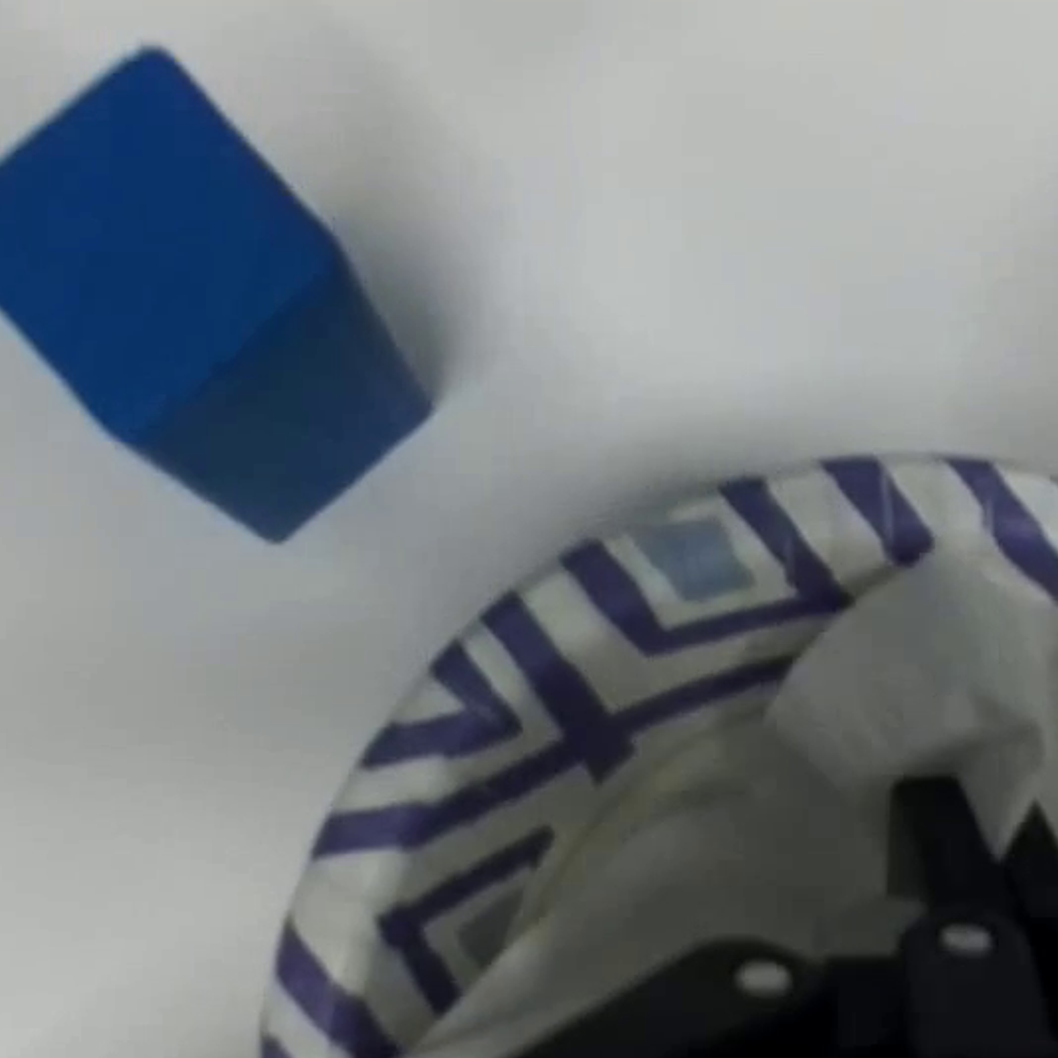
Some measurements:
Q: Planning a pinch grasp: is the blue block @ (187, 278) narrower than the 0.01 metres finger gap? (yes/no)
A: No.
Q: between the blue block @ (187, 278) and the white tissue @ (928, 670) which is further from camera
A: white tissue
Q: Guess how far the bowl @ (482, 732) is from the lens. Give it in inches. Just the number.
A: 7.4
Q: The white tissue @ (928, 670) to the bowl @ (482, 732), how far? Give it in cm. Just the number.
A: 5.7
